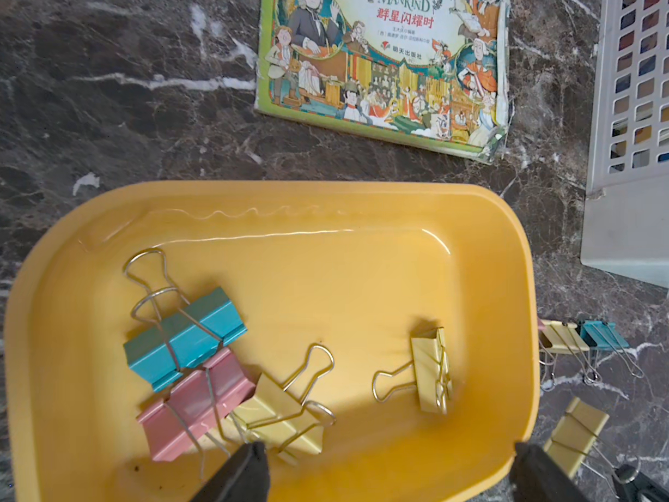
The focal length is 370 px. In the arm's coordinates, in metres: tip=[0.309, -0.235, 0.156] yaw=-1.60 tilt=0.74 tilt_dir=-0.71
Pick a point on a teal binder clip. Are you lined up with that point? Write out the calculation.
Teal binder clip: pixel (185, 337)
Going straight down, the gripper lands at: (271, 366)
Error right in the image ≈ -0.045 m
Error up in the image ≈ 0.021 m
Image right, in the arm's axes = (cos(yaw), sin(yaw)) = (cos(-1.60), sin(-1.60)) = (-0.029, -1.000)
Image up, in the arm's axes = (-sin(yaw), cos(yaw)) = (1.000, -0.029)
Move = error right * image right + error up * image up = -0.045 * (-0.029, -1.000) + 0.021 * (1.000, -0.029) = (0.022, 0.044) m
Target = tip + move = (0.309, -0.235) + (0.022, 0.044) = (0.331, -0.191) m
Length of the move = sqrt(0.022^2 + 0.044^2) = 0.049 m
Lined up (within 0.02 m)? 0.049 >= 0.02, so no
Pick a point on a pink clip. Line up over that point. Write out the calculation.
Pink clip: pixel (232, 387)
Going straight down, the gripper lands at: (271, 366)
Error right in the image ≈ -0.023 m
Error up in the image ≈ -0.004 m
Image right, in the arm's axes = (cos(yaw), sin(yaw)) = (cos(-1.60), sin(-1.60)) = (-0.029, -1.000)
Image up, in the arm's axes = (-sin(yaw), cos(yaw)) = (1.000, -0.029)
Move = error right * image right + error up * image up = -0.023 * (-0.029, -1.000) + (-0.004) * (1.000, -0.029) = (-0.003, 0.023) m
Target = tip + move = (0.309, -0.235) + (-0.003, 0.023) = (0.306, -0.212) m
Length of the move = sqrt((-0.003)^2 + 0.023^2) = 0.023 m
Already lined up (within 0.02 m)? 0.023 >= 0.02, so no
